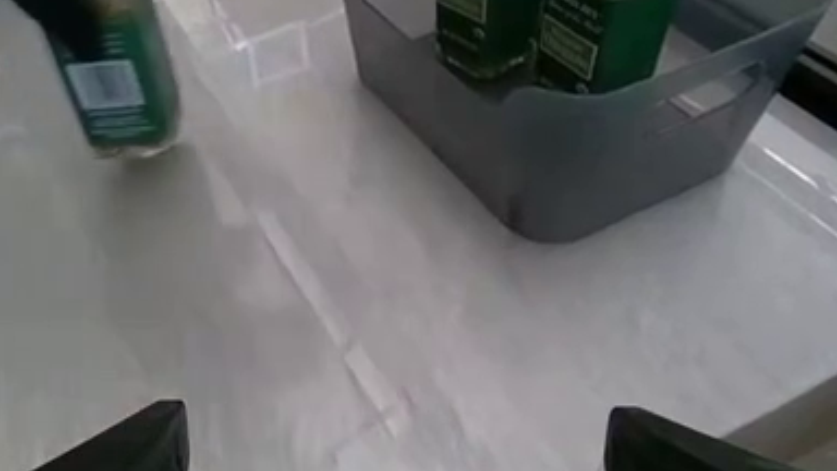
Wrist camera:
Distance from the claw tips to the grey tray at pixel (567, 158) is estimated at 7.5 inches.
